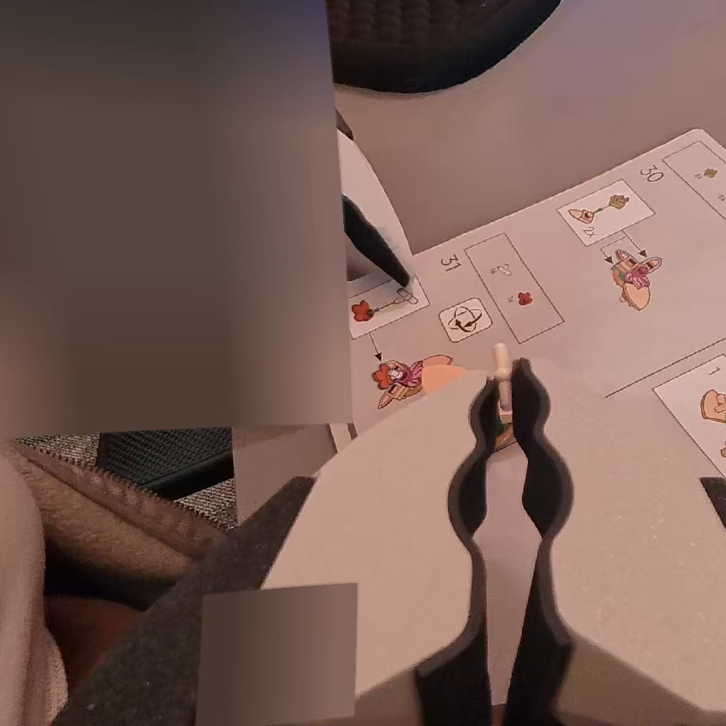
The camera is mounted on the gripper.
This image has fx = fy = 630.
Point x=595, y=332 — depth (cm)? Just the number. 20
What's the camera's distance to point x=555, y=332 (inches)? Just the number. 8
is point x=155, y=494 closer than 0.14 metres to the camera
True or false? false
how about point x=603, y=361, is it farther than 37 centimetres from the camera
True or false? false
